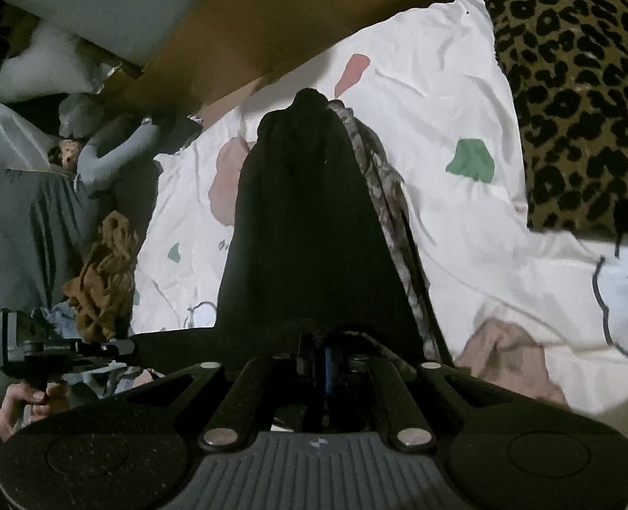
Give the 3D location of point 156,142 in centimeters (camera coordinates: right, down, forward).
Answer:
(-41.8, -30.1, 76.5)

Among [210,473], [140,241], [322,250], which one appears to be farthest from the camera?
[140,241]

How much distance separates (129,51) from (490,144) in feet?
2.834

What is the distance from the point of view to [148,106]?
804 mm

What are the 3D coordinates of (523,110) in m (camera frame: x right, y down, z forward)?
(0.159, -0.112, 0.196)

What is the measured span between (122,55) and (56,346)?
76.4 cm

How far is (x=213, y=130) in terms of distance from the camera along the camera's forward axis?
0.658 meters

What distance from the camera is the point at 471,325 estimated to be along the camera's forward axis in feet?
0.726

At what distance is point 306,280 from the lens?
0.320 meters

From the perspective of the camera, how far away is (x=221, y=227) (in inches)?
20.07

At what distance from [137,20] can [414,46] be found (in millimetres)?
624

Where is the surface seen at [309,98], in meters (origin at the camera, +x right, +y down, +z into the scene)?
(-0.006, -0.184, 0.356)

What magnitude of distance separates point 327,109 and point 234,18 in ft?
1.137

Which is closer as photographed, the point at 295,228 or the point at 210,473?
the point at 210,473

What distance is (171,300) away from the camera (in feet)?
1.882

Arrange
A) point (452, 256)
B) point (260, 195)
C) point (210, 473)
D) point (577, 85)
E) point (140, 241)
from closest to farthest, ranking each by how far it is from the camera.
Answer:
point (210, 473)
point (577, 85)
point (452, 256)
point (260, 195)
point (140, 241)

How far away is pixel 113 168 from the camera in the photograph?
721 millimetres

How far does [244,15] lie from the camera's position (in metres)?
0.468

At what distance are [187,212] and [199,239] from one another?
0.102 meters

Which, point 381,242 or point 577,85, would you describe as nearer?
point 577,85

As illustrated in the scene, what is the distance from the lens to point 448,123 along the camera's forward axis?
0.281 m

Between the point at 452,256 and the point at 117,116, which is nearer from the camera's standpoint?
the point at 452,256

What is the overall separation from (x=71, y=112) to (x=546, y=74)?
3.509ft
